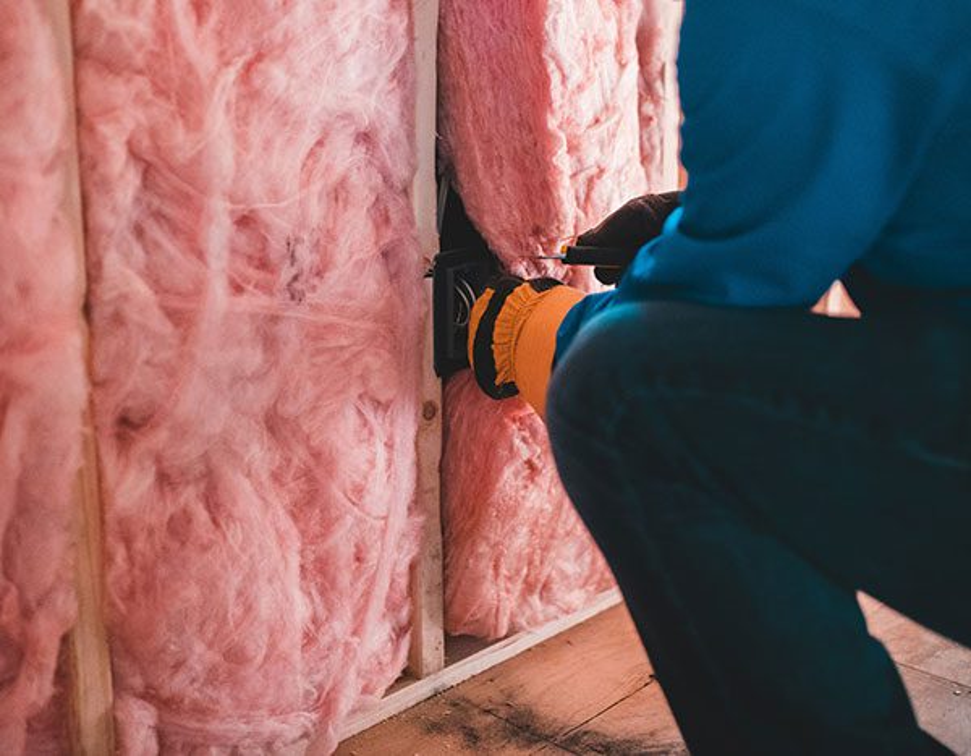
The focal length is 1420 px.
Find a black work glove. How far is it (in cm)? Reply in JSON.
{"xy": [630, 229], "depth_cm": 124.0}
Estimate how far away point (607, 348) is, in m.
0.923
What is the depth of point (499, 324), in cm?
127.3
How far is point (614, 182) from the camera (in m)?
1.402
